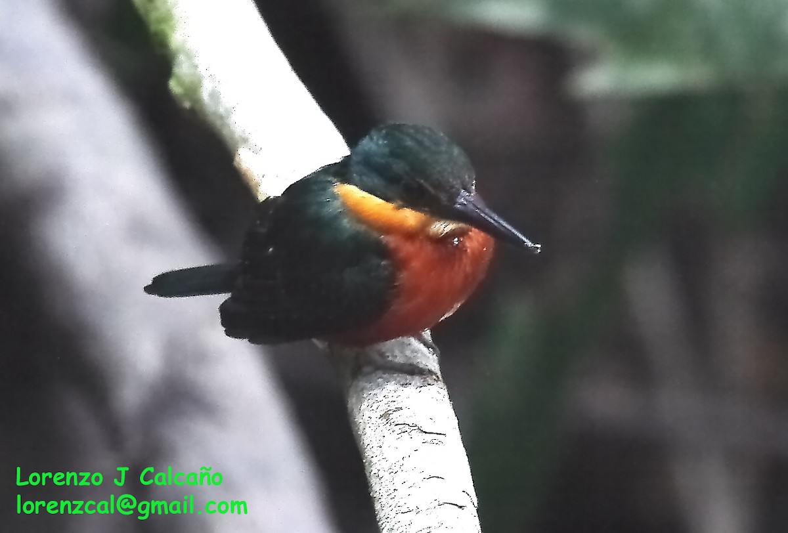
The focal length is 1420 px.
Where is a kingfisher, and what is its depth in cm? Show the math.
Pixel: (359, 247)
Opposite edges: (151, 293), (479, 199)
Size in pixels = √((479 - 151)² + (293 - 199)²) = 341 px
Real size ≈ 9.4 cm
Depth = focal length · real size / size in pixels = 1420 · 9.4 / 341 = 39.1 cm
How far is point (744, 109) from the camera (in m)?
0.494
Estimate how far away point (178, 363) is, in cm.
42.0
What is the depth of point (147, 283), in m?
0.435
